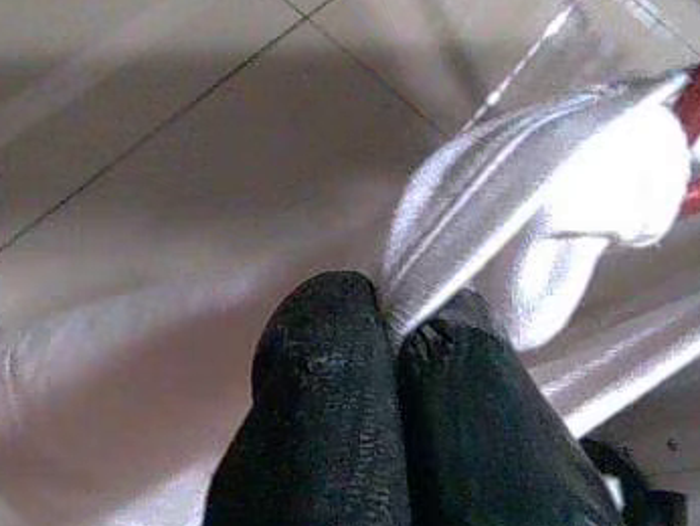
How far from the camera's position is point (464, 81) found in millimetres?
1106

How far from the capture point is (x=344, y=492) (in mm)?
60

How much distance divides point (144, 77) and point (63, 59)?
8.8 centimetres

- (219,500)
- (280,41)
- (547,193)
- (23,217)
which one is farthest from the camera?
(280,41)

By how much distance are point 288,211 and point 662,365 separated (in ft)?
2.537

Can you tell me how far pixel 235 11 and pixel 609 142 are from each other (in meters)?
0.963

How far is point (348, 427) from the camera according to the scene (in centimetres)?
6.5

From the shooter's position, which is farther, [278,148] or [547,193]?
[278,148]

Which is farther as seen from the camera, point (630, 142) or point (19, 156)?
point (19, 156)

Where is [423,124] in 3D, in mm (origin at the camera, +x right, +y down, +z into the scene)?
(92, -174, 1038)

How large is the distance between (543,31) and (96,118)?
69.0 centimetres

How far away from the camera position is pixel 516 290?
9.0cm

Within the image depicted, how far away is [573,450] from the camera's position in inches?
2.70

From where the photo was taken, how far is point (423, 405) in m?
0.071

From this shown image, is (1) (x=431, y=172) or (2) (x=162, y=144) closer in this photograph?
(1) (x=431, y=172)

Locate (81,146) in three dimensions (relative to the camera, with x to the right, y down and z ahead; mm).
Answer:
(-281, -122, 850)

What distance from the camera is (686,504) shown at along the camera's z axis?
0.419 meters

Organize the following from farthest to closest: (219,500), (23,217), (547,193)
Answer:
1. (23,217)
2. (547,193)
3. (219,500)

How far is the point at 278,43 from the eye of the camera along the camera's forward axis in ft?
3.281

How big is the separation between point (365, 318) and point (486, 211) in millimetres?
18

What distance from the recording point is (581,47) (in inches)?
49.12

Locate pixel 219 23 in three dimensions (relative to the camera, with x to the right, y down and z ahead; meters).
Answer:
(-0.156, -0.285, 0.974)
